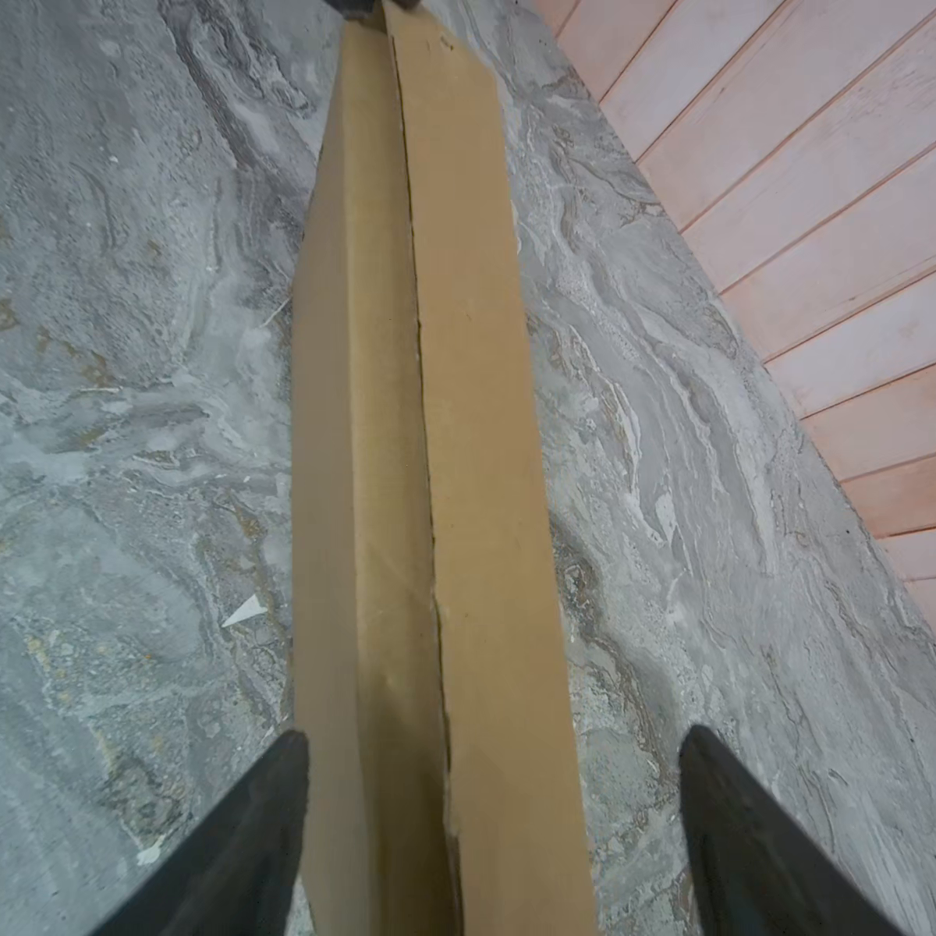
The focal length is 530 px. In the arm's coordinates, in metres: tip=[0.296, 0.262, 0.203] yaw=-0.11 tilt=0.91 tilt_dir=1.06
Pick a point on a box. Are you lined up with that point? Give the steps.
Box: at (469, 324)
Spot straight below the gripper: (441, 741)
Offset right in the picture: about 0.004 m
Offset up in the picture: about 0.097 m
Picture right, in the arm's axes = (cos(yaw), sin(yaw)) = (cos(-0.11), sin(-0.11)) = (0.994, -0.110)
Picture up, in the arm's axes = (-sin(yaw), cos(yaw)) = (0.110, 0.994)
Move = offset right * picture right + offset up * picture up = 0.004 * (0.994, -0.110) + 0.097 * (0.110, 0.994) = (0.015, 0.096) m
New position = tip + move = (0.296, 0.262) + (0.015, 0.096) = (0.311, 0.358) m
Length of the move = sqrt(0.015^2 + 0.096^2) = 0.097 m
Lined up (within 0.02 m)? 0.097 >= 0.02, so no
